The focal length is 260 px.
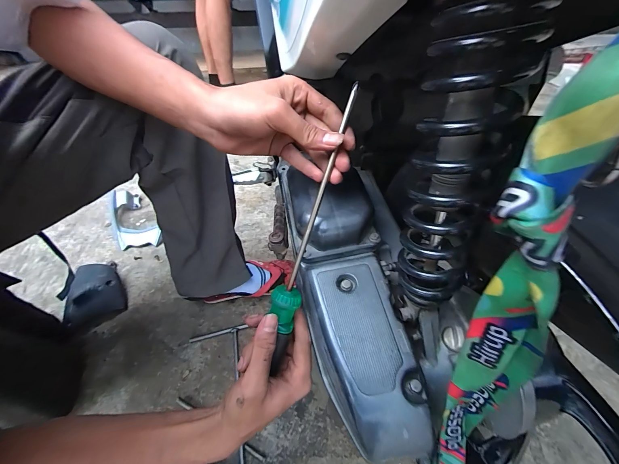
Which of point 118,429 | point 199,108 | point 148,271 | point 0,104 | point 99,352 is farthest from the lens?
point 148,271

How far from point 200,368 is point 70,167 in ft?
1.407

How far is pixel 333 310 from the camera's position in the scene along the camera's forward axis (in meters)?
0.241

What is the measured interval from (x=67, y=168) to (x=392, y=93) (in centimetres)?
41.8

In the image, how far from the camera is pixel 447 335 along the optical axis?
0.258 meters

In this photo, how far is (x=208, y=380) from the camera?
531mm

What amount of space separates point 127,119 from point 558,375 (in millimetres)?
550

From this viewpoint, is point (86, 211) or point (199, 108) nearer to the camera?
point (199, 108)

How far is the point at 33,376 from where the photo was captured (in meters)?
0.512

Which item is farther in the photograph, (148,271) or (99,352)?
(148,271)

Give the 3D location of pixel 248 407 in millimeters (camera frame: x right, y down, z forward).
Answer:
(-53, 154, 231)

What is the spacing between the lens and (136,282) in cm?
69.5

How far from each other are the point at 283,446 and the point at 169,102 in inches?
21.29

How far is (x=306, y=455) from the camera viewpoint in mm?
446

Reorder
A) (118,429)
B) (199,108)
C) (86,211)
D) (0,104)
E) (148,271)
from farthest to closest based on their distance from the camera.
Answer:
(86,211)
(148,271)
(0,104)
(118,429)
(199,108)

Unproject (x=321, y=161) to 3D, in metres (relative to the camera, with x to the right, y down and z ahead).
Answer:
(0.012, -0.067, 0.252)

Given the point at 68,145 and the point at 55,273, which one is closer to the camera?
the point at 68,145

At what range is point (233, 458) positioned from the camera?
439mm

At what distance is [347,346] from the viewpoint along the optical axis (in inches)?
8.77

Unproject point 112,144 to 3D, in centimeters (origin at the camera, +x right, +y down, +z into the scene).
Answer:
(-26.6, -11.9, 35.6)

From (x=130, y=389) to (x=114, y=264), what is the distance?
357 mm

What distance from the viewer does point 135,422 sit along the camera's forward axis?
26.7 cm

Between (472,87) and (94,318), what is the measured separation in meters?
0.806
